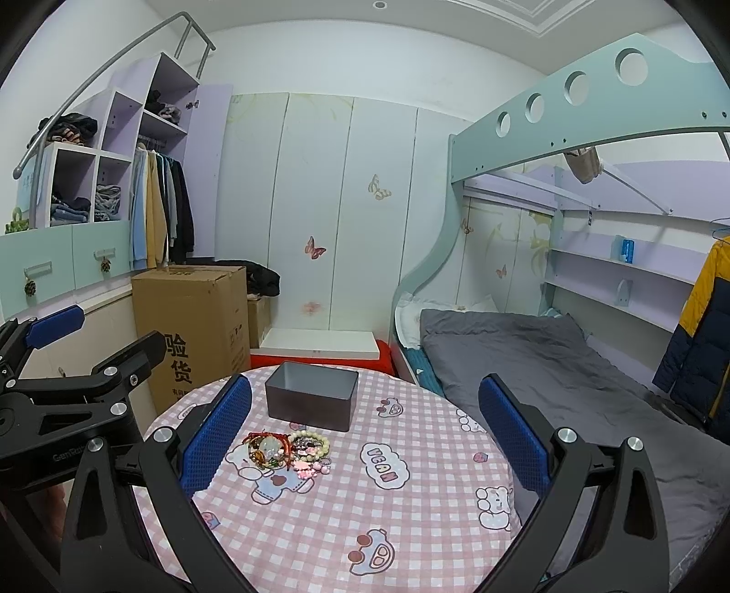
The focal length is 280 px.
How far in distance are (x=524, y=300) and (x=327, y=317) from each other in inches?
54.08

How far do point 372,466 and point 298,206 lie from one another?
1.44 metres

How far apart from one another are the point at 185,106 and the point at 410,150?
4.725 feet

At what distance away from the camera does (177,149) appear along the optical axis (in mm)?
1244

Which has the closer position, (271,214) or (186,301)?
(186,301)

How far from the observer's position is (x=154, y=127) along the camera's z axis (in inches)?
38.07

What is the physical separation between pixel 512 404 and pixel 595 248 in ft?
6.04

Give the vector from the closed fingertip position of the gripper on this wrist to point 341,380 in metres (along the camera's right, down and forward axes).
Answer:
(-0.040, 0.107, 0.339)

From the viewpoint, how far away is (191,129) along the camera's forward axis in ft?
4.02

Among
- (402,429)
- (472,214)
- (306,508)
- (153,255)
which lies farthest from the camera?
(472,214)

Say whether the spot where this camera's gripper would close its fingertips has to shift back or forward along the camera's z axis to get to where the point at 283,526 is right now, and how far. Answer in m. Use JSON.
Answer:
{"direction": "forward", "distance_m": 0.099}

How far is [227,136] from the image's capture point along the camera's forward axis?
135.0 centimetres

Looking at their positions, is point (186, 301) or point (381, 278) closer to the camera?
point (186, 301)

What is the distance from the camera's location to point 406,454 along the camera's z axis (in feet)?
1.22

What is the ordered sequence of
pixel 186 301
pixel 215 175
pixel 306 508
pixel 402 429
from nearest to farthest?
pixel 306 508, pixel 402 429, pixel 186 301, pixel 215 175

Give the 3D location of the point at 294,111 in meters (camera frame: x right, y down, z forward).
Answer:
(-0.411, -1.092, 1.367)

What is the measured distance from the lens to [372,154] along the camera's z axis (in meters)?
1.48

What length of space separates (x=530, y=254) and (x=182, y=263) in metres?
2.20

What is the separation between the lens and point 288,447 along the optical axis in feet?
1.14

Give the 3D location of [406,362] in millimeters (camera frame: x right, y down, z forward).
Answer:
(206, 321, 1338)

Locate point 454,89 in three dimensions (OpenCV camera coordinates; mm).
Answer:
(596, -1367, 1421)

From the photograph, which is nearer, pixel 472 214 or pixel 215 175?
pixel 215 175

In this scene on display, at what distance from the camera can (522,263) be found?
1717 millimetres

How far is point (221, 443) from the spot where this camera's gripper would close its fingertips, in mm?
73

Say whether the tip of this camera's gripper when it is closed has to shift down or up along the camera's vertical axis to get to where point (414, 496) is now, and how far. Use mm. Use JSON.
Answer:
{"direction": "down", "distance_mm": 219}

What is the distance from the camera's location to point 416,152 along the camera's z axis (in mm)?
1498

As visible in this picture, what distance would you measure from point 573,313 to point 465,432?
1672mm
